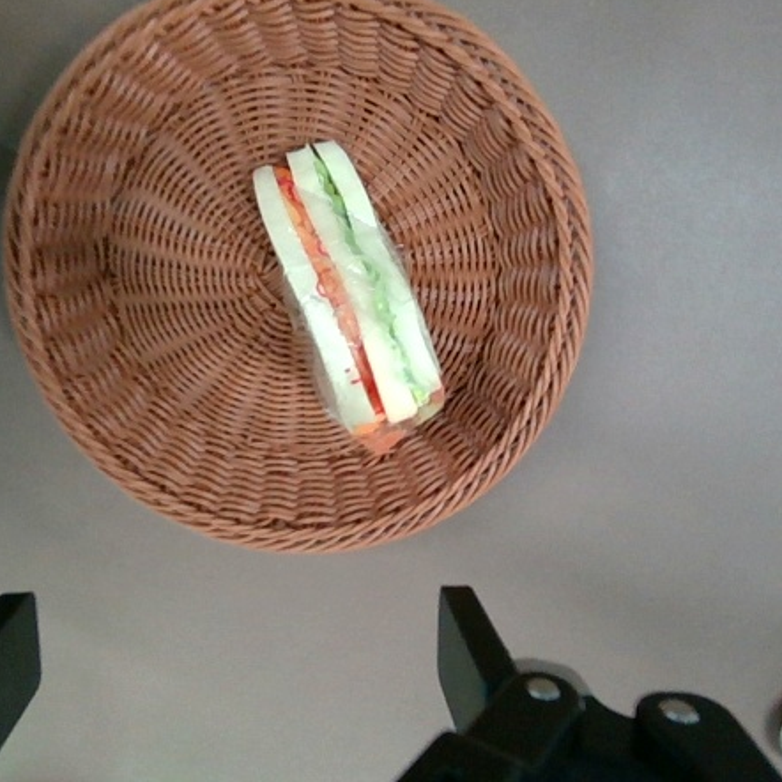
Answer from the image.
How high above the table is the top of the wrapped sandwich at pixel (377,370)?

It reaches 10.7 centimetres.

